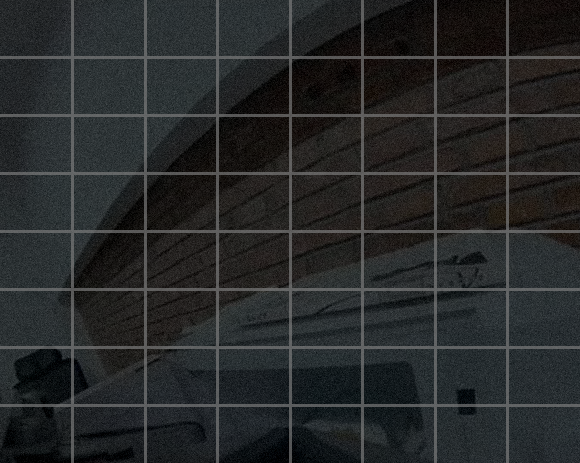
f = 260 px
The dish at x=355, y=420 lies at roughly 29.2 centimetres from the camera.
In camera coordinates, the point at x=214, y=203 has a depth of 72.7 centimetres.
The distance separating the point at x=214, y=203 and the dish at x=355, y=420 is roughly 63.0 centimetres.
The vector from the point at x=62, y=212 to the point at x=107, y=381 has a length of 132.2 centimetres.
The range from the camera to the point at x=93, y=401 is 20.6 centimetres.
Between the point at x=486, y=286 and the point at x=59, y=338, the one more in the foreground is the point at x=486, y=286.
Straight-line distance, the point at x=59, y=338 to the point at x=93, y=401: 225.9 centimetres.
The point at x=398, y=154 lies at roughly 46.9 centimetres from the camera.
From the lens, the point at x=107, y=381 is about 23.4 centimetres away.
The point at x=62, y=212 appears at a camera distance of 111.6 centimetres.
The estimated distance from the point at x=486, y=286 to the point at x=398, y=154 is 38.9 centimetres.
